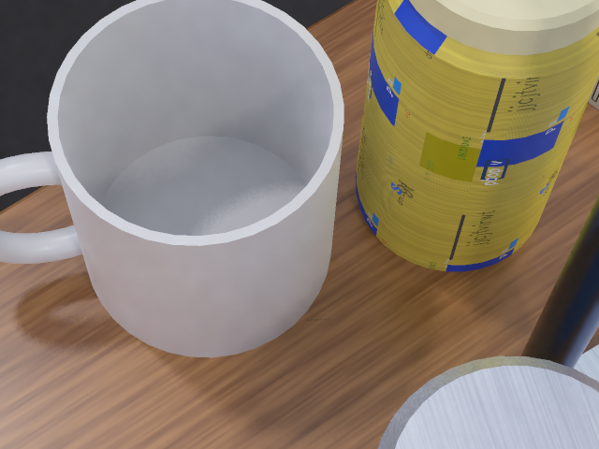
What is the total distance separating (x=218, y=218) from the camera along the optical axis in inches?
18.77

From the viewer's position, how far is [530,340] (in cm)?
41.8

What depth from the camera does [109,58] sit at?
42.2cm

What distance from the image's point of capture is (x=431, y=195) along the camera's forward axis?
16.60 inches

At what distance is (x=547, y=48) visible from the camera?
0.35 m

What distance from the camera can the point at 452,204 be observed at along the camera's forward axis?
42.2 cm

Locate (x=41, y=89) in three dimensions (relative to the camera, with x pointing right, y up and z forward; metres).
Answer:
(-0.182, 0.095, 0.969)

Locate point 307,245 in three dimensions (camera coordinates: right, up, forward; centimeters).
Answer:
(0.2, -0.6, 41.5)

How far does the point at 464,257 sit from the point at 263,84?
0.09m

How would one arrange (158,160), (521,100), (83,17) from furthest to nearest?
(83,17) > (158,160) > (521,100)

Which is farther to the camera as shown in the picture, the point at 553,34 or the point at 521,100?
the point at 521,100

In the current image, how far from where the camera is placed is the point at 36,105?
98.1 cm

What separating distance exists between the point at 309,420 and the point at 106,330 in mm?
75

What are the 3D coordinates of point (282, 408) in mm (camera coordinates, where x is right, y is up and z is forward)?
(-6, -60, 452)

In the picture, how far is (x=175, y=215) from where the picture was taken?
1.564 feet

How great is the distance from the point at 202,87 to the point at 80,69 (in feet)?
0.20

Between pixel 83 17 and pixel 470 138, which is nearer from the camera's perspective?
pixel 470 138

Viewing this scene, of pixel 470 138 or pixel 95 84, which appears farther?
pixel 95 84

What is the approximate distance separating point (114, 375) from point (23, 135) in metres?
0.58

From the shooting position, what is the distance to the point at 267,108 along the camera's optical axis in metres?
0.46

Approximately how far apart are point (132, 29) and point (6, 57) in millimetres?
518

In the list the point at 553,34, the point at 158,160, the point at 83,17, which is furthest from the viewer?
the point at 83,17
